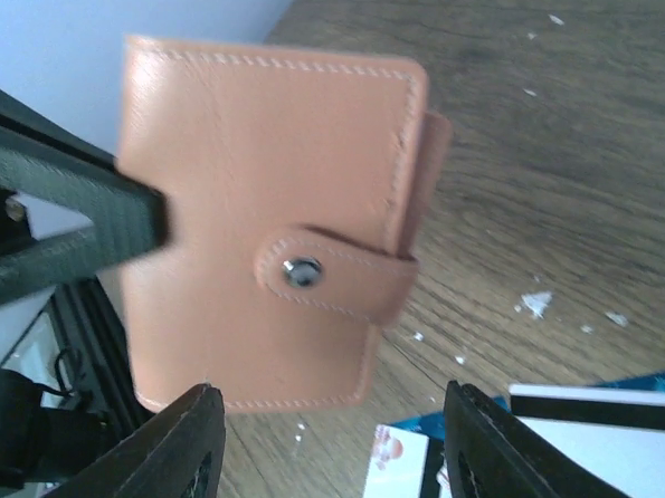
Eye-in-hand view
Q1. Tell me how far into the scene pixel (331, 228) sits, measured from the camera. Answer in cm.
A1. Close to 10.7 centimetres.

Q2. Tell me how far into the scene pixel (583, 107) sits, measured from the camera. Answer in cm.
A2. Close to 30.3 centimetres.

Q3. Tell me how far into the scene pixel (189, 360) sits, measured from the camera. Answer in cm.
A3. Close to 12.4 centimetres.

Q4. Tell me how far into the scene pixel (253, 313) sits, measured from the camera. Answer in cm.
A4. Close to 11.8 centimetres.

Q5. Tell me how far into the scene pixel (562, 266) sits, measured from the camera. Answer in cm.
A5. Close to 26.8 centimetres.

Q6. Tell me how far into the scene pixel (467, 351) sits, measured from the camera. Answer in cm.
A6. Close to 27.7 centimetres.

